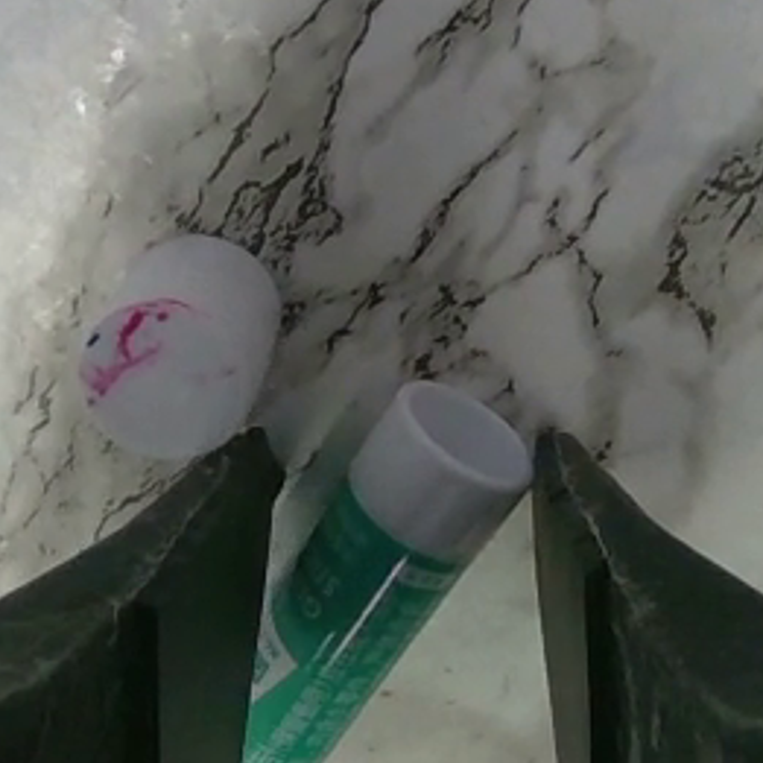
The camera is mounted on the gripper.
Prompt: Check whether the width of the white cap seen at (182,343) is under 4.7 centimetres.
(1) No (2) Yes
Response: (2) Yes

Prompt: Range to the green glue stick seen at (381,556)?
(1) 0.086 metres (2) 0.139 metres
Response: (2) 0.139 metres

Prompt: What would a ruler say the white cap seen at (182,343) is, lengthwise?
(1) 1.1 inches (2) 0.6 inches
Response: (1) 1.1 inches

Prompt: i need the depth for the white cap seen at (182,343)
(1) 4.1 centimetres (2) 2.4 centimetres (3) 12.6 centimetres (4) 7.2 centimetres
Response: (3) 12.6 centimetres

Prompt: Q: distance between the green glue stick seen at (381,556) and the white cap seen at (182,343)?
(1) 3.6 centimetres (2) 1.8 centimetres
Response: (1) 3.6 centimetres

